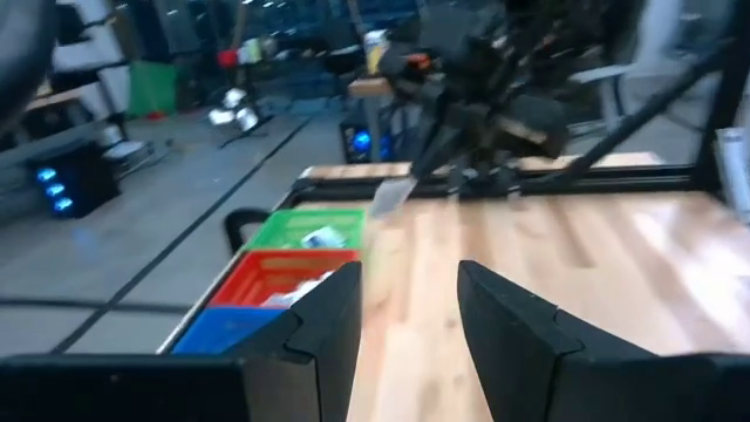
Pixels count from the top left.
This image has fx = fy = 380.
Question: What's the hand-relative offset to the blue bin near (225, 324)? Answer in millimeters. Number only. Use signs: + is left and up and forward.
Answer: (181, -205, 259)

